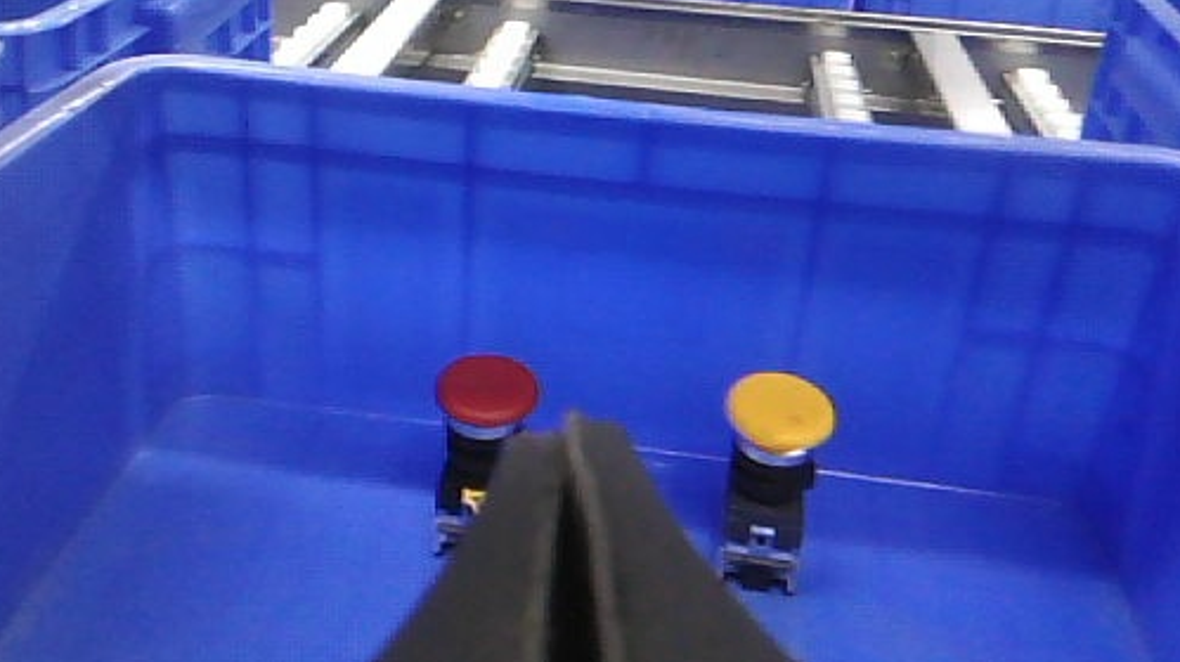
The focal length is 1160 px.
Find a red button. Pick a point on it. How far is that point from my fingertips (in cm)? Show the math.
Where the fingertips would meet: at (566, 515), depth ≈ 11.7 cm
Red button: at (490, 391), depth ≈ 41.4 cm
Forward = object depth − fingertip depth = 41.4 − 11.7 = 29.7 cm
Right of the fingertips ≈ -2.6 cm
Down from the fingertips ≈ 3.7 cm
Straight-line distance = √(forward² + right² + down²) = √(29.7² + (-2.6)² + 3.7²) = 30.0 cm
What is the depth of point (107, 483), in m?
0.458
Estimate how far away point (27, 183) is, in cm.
37.9
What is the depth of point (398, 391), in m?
0.499
